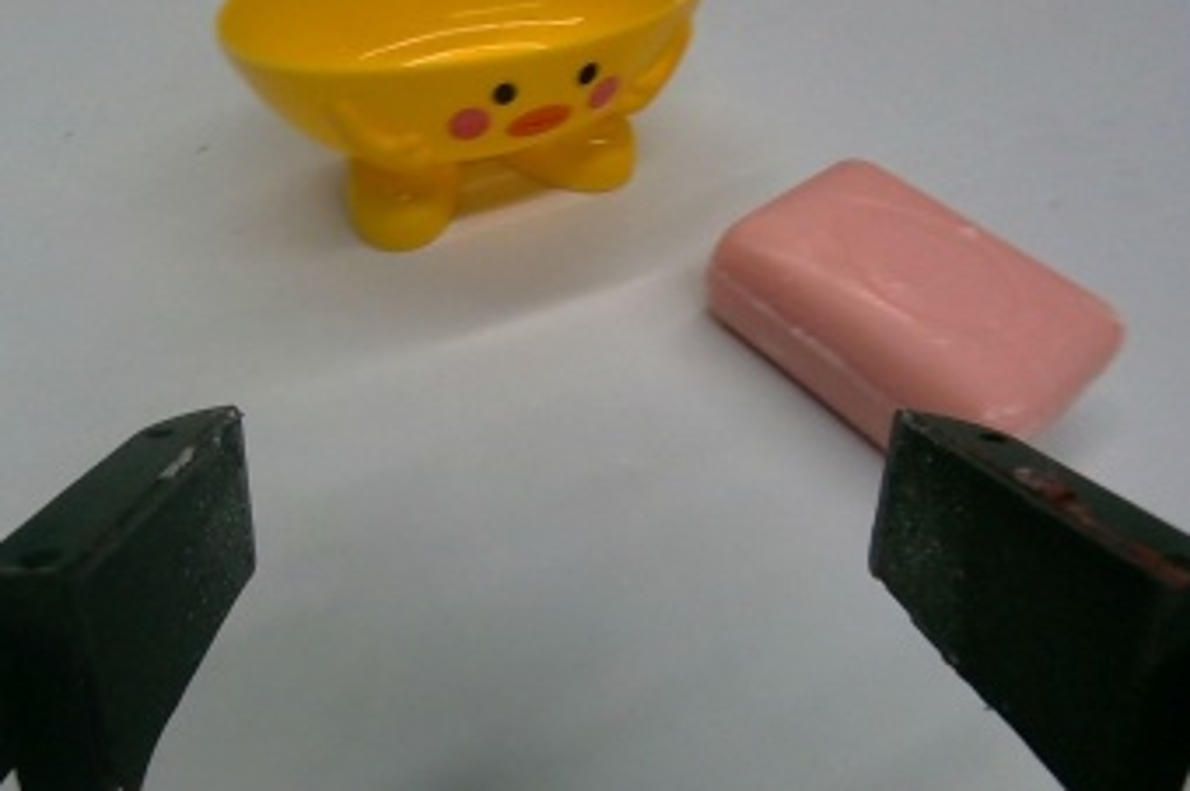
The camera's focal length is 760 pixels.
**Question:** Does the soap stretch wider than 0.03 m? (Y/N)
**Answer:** Y.

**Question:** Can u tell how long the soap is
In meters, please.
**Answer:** Around 0.077 m long.

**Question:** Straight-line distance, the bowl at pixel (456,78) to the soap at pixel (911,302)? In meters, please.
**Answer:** Just about 0.108 m.

